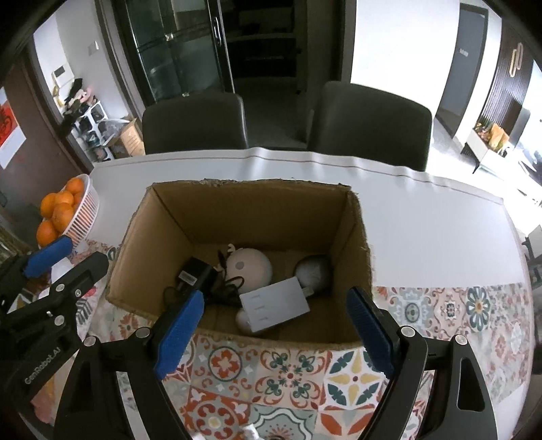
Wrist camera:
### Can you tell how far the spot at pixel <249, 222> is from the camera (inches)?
10.3 inches

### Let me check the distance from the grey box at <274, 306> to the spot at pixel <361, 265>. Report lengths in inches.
4.7 inches

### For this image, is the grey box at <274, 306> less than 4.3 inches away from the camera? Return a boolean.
false

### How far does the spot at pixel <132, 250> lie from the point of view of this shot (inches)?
7.4 inches

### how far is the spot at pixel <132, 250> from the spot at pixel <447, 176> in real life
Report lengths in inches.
88.3 inches

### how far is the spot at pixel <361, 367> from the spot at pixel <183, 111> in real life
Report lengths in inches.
26.9 inches

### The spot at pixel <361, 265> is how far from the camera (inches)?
6.5 inches

